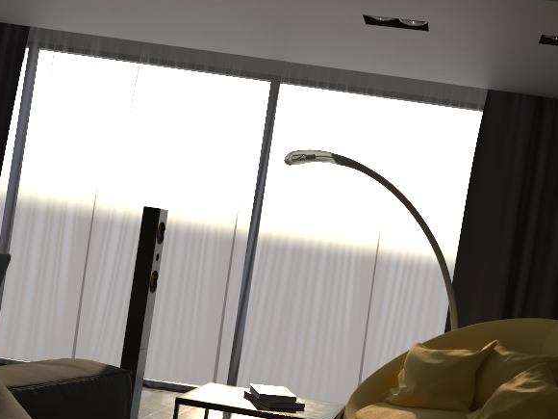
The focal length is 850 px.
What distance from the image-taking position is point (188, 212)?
6593mm

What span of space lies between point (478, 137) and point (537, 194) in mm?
583

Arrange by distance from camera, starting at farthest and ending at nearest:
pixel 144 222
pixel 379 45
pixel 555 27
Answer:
pixel 379 45, pixel 555 27, pixel 144 222

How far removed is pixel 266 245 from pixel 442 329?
1.49 meters

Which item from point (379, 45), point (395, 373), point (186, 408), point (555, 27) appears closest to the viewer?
point (555, 27)

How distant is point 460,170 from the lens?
250 inches

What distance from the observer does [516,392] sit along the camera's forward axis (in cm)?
392

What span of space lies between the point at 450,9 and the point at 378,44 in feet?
3.16

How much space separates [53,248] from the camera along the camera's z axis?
6.68 m

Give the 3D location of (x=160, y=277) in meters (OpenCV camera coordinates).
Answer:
(-0.90, 0.53, 6.60)

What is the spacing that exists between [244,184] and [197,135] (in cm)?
53

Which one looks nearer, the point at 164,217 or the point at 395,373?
the point at 164,217

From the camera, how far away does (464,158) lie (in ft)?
21.0

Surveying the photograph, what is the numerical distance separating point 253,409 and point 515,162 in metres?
3.45

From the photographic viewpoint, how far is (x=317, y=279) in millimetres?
6397

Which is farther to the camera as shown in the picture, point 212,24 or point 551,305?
point 551,305

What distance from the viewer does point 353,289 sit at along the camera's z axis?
6419mm

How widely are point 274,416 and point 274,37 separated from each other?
295 cm

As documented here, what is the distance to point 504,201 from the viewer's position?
595 centimetres

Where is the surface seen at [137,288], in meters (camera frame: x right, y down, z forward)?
(-0.57, 0.32, 3.51)

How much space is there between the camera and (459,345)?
192 inches

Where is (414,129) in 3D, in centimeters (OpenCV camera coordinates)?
(104, -61, 645)

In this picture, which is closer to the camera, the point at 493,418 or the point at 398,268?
the point at 493,418
